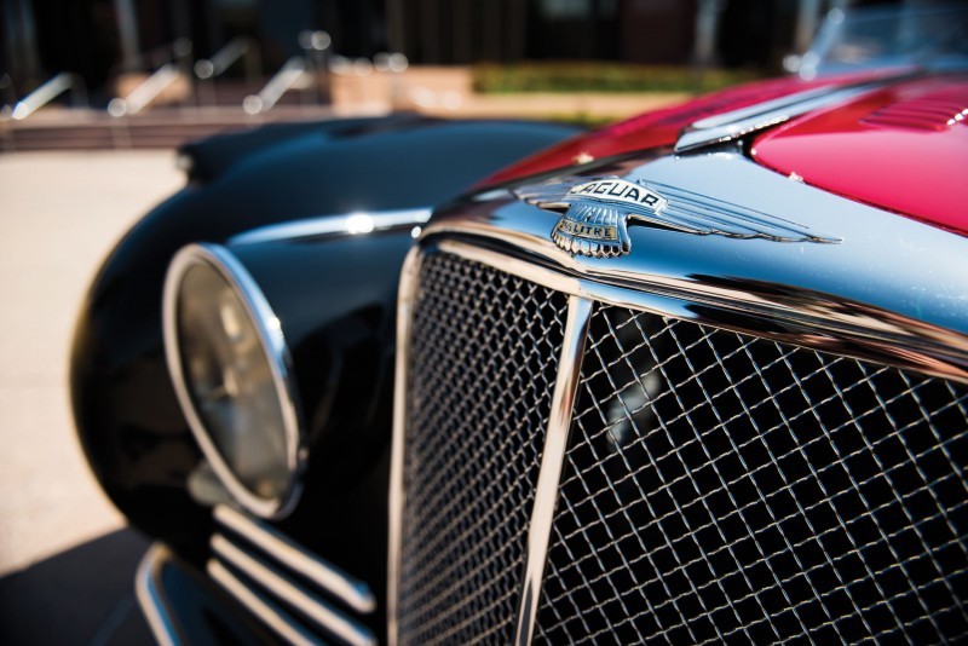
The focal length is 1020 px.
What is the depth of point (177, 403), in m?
0.720
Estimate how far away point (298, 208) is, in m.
0.723
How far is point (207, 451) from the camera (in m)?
0.704
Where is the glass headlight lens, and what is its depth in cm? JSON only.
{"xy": [231, 376], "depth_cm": 69.8}
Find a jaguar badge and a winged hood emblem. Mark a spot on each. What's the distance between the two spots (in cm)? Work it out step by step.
Jaguar badge: pixel (600, 215), depth ≈ 52.5 cm
Winged hood emblem: pixel (647, 206), depth ≈ 52.3 cm
Gap across the image ≈ 2.4 cm
Depth gap = 52.5 − 52.3 = 0.2 cm
Distance = √(gap across the image² + depth gap²) = √(2.4² + 0.2²) = 2.4 cm
